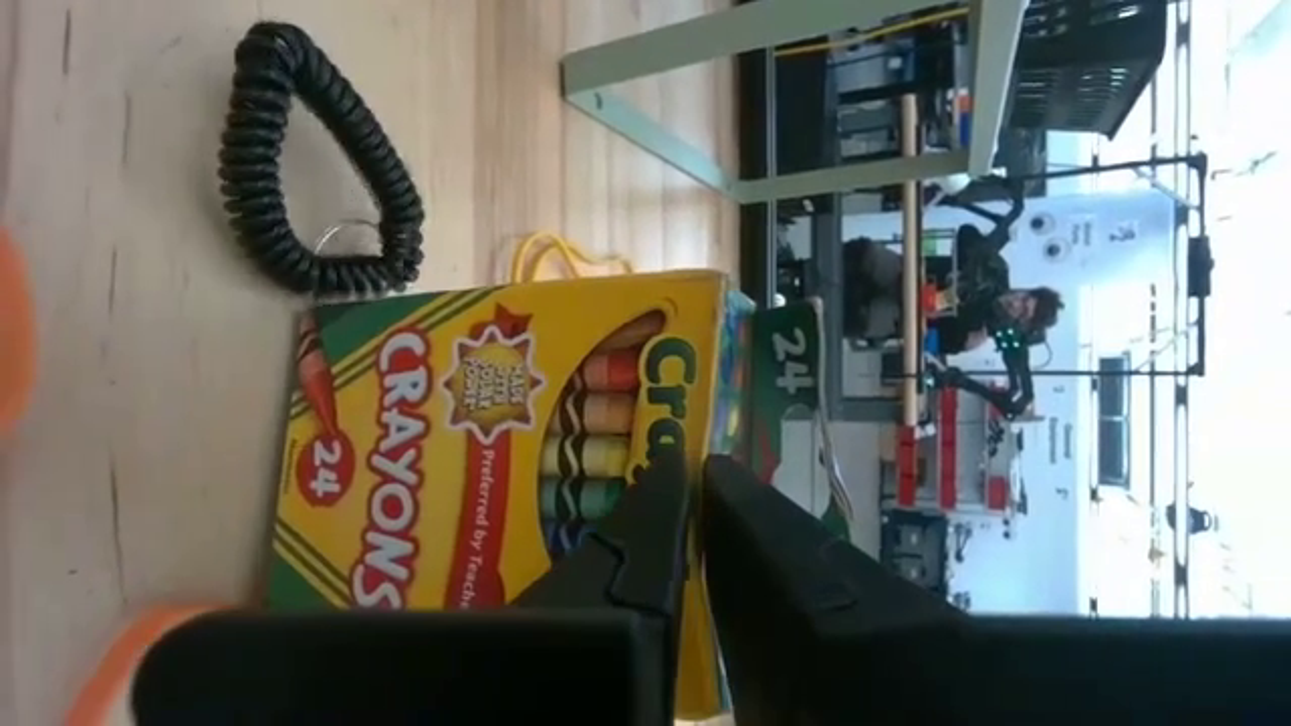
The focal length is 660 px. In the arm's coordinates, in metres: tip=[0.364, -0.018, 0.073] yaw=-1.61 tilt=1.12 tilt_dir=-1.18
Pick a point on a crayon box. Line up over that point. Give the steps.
Crayon box: pixel (491, 396)
Where the gripper would land: (325, 448)
Gap right in the picture ≈ -0.008 m (measured parallel to the ground, though from here the point appears right of the landing spot)
Gap up in the picture ≈ 0.014 m
Picture right, in the arm's axes = (cos(yaw), sin(yaw)) = (cos(-1.61), sin(-1.61)) = (-0.039, -0.999)
Picture up, in the arm's axes = (-sin(yaw), cos(yaw)) = (0.999, -0.039)
Move = gap right * picture right + gap up * picture up = -0.008 * (-0.039, -0.999) + 0.014 * (0.999, -0.039) = (0.014, 0.007) m
New position = tip + move = (0.364, -0.018) + (0.014, 0.007) = (0.378, -0.011) m
Length of the move = sqrt(0.014^2 + 0.007^2) = 0.016 m
Lined up already (within 0.02 m)? 0.016 < 0.02, so yes
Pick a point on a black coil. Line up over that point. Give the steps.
Black coil: pixel (285, 67)
Where the gripper would land: (325, 448)
Gap right in the picture ≈ -0.022 m
Gap up in the picture ≈ 0.078 m
Picture right, in the arm's axes = (cos(yaw), sin(yaw)) = (cos(-1.61), sin(-1.61)) = (-0.039, -0.999)
Picture up, in the arm's axes = (-sin(yaw), cos(yaw)) = (0.999, -0.039)
Move = gap right * picture right + gap up * picture up = -0.022 * (-0.039, -0.999) + 0.078 * (0.999, -0.039) = (0.079, 0.019) m
New position = tip + move = (0.364, -0.018) + (0.079, 0.019) = (0.443, 0.001) m
Length of the move = sqrt(0.079^2 + 0.019^2) = 0.081 m
Lined up already (within 0.02 m)? 0.081 >= 0.02, so no
